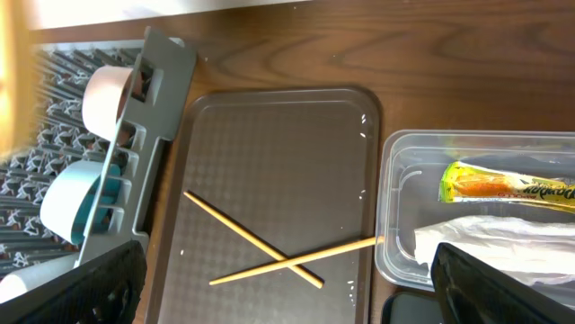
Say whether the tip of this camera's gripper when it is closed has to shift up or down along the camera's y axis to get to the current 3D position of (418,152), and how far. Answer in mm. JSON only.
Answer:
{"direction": "up", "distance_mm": 44}

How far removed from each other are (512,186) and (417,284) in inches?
5.41

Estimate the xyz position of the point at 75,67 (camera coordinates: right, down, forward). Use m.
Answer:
(-0.418, -0.184, 0.574)

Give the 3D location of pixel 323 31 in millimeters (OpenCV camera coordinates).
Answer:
(57, -190, 426)

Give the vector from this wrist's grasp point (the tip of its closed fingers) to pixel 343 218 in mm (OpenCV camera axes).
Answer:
(72, 35, 261)

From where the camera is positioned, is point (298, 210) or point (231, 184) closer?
point (298, 210)

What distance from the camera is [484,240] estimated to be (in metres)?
0.284

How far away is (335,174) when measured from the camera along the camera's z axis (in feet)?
1.221

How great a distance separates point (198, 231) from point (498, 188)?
0.371 m

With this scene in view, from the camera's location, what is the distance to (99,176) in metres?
0.370

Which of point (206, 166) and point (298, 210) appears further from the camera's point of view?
point (206, 166)

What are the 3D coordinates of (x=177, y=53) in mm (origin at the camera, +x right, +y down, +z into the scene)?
(-170, -169, 459)

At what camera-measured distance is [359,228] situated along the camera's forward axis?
34.7 cm

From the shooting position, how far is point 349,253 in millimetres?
344

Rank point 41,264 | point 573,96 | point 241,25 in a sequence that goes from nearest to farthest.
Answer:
1. point 573,96
2. point 41,264
3. point 241,25

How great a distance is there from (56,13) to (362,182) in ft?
2.365

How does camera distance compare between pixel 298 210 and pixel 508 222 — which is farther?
pixel 298 210

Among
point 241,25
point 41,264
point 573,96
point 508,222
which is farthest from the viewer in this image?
point 241,25

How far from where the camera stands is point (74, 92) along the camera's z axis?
0.558 meters

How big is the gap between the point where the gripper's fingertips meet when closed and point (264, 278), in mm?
301

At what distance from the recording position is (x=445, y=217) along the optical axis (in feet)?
1.035

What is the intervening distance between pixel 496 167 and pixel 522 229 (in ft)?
0.208

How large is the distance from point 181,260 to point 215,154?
0.161 metres

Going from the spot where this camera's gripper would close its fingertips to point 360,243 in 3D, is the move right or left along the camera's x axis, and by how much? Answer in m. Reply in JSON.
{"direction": "right", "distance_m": 0.089}

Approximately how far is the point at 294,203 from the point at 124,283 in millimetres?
305

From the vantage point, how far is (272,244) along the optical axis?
37.9cm

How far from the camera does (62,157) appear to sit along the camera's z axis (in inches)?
21.03
